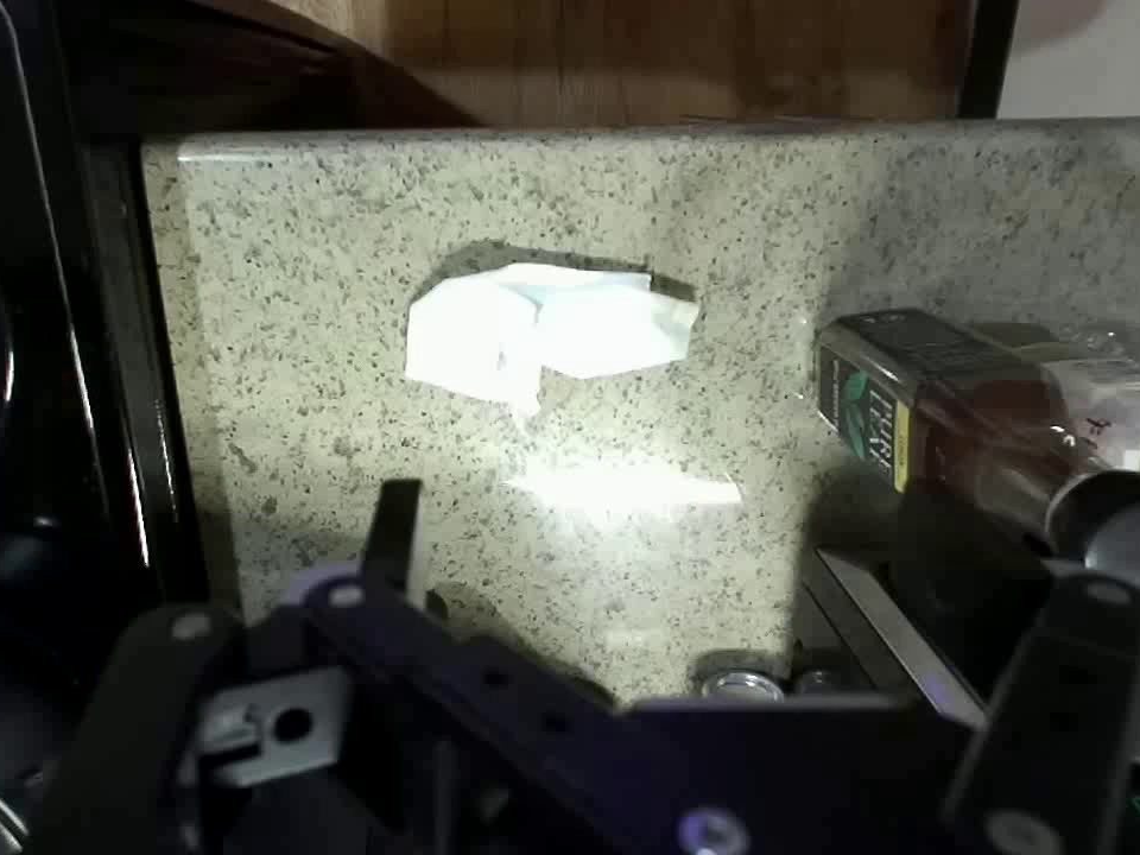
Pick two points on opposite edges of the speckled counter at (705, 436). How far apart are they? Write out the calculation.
Physical size ≈ 30.8 cm
Edges: (701, 128), (709, 648)
Size in pixels = √((709 − 701)² + (648 − 128)²) = 520 px
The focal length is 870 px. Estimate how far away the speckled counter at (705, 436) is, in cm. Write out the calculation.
Distance = focal length × physical size / size in pixels = 870 × 30.8 / 520 = 51.5 cm
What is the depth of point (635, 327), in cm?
46.2
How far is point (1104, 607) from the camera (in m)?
0.112
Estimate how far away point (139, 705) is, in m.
0.094
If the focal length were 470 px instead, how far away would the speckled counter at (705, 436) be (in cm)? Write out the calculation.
Distance = focal length × physical size / size in pixels = 470 × 30.8 / 520 = 27.8 cm
